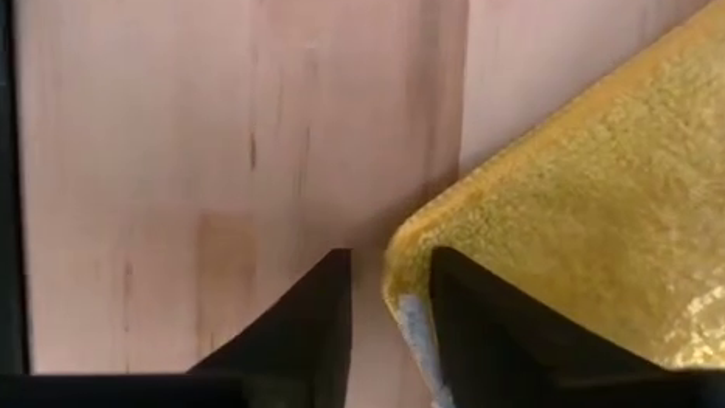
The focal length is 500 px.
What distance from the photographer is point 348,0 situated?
0.336ft

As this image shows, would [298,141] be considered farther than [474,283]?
Yes

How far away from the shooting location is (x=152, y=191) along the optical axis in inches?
4.27

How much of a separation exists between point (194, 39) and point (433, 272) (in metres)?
0.069

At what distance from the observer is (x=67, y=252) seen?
11.0 cm

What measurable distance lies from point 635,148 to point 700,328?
0.124ft

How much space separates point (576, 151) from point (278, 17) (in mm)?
66

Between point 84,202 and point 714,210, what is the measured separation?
13.0 centimetres

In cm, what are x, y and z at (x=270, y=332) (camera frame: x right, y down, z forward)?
(-1.2, 1.7, 6.8)

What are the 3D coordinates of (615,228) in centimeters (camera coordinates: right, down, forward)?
(5.0, 0.5, 10.0)

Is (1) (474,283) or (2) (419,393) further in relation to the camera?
(2) (419,393)

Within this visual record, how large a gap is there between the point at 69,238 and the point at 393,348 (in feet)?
0.250

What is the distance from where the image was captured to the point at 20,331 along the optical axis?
11.3cm

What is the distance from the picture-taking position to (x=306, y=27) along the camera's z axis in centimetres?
10.3

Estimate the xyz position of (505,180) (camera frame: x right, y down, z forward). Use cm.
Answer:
(2.8, -0.5, 10.1)

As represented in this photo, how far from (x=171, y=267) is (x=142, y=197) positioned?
1.7 centimetres

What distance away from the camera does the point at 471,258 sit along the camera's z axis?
0.336 ft

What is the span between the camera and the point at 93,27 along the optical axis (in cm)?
10.2

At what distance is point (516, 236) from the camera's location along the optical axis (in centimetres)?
10.1

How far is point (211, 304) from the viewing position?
0.370ft
